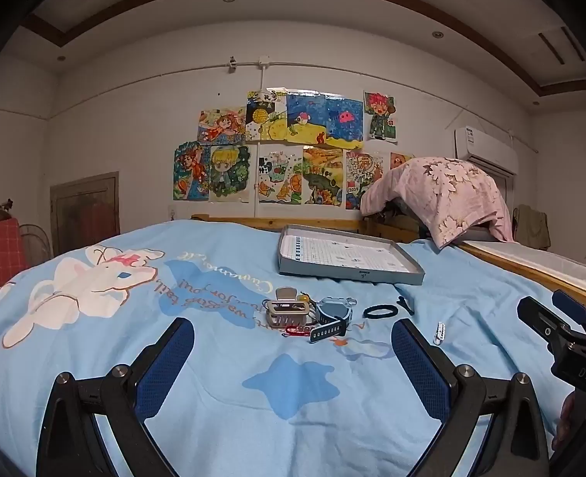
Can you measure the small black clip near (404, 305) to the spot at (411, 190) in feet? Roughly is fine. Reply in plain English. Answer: distance from the small black clip near (404, 305) to the spot at (411, 190) is roughly 2 feet
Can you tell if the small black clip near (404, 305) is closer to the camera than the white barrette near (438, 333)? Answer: no
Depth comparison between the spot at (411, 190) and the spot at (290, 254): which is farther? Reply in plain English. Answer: Of the two, the spot at (411, 190) and the spot at (290, 254), the farther is the spot at (411, 190).
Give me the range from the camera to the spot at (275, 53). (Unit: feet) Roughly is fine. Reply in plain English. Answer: The distance between the lens and the spot at (275, 53) is 4 feet.
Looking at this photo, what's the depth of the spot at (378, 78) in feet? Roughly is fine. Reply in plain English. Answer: The spot at (378, 78) has a depth from the camera of 4 feet.
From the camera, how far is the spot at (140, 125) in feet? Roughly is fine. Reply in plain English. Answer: In this image, the depth of the spot at (140, 125) is roughly 4 feet.
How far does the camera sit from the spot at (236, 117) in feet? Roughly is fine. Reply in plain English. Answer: The distance between the lens and the spot at (236, 117) is 4 feet.
